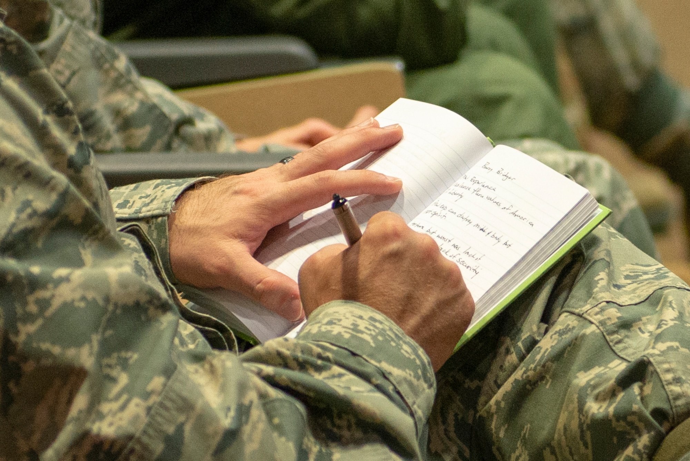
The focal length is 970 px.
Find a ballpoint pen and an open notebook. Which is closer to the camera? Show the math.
Ballpoint pen: pixel (345, 219), depth: about 57.8 cm
Open notebook: pixel (443, 205), depth: about 63.9 cm
Depths: 57.8 < 63.9
Answer: ballpoint pen
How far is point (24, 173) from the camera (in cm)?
49.2
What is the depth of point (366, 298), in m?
0.570
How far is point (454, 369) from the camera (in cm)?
62.8
